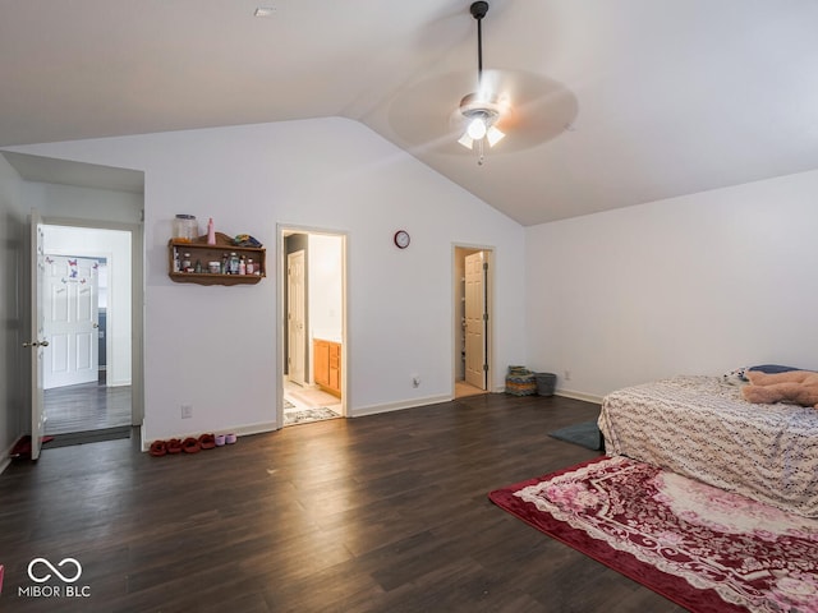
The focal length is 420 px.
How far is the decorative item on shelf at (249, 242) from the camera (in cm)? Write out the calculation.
Edges: (232, 242), (262, 244)
Real size ≈ 29.0 cm
Size in pixels = sqrt((262 - 232)^2 + (244 - 242)^2) = 30 px
Depth = focal length * real size / size in pixels = 420 * 29.0 / 30 = 406.0 cm
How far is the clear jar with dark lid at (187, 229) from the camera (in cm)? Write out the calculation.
Edges: (185, 214), (185, 240)
Real size ≈ 24.1 cm
Size in pixels = 240 - 214 = 26 px
Depth = focal length * real size / size in pixels = 420 * 24.1 / 26 = 389.3 cm
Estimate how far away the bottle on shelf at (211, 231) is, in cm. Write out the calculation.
Edges: (210, 217), (212, 245)
Real size ≈ 25.0 cm
Size in pixels = sqrt((212 - 210)^2 + (245 - 217)^2) = 28 px
Depth = focal length * real size / size in pixels = 420 * 25.0 / 28 = 375.0 cm
